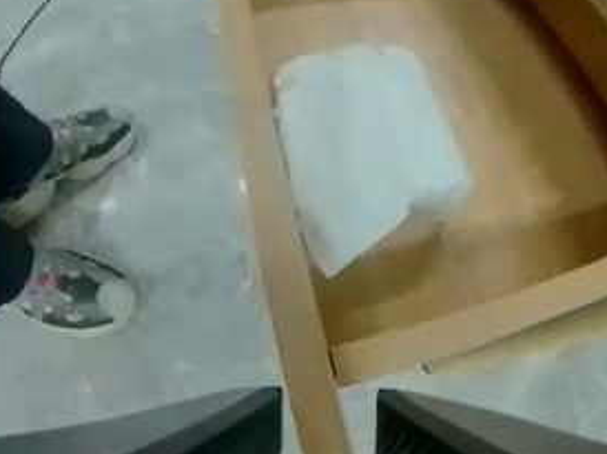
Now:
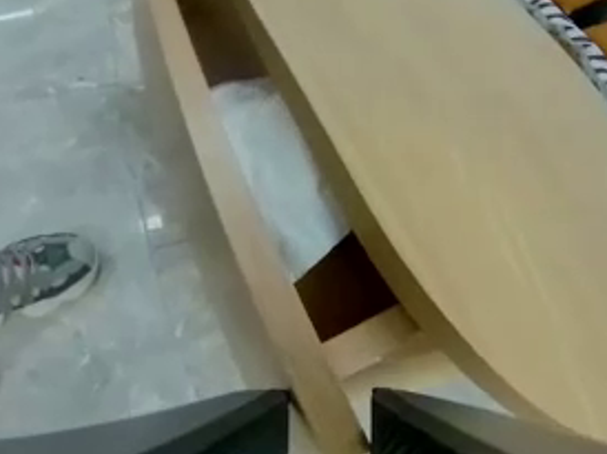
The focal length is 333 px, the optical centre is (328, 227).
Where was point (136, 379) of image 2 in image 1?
hidden
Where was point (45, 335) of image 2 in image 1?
[207, 256]
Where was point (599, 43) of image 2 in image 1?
out of view
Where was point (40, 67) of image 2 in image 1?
[202, 9]
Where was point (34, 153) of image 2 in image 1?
[201, 86]
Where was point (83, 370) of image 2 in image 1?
[243, 294]
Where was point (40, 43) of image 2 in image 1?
out of view
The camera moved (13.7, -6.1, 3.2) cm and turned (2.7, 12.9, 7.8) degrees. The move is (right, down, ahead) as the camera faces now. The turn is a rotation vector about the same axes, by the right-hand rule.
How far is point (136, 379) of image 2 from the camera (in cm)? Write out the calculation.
Same point in image 1: hidden, so can't triangulate
Estimated depth ≈ 40.3 cm
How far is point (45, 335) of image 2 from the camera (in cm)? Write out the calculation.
Same point in image 1: (207, 256)
Lens distortion: too large to triangulate
Estimated depth ≈ 37.8 cm
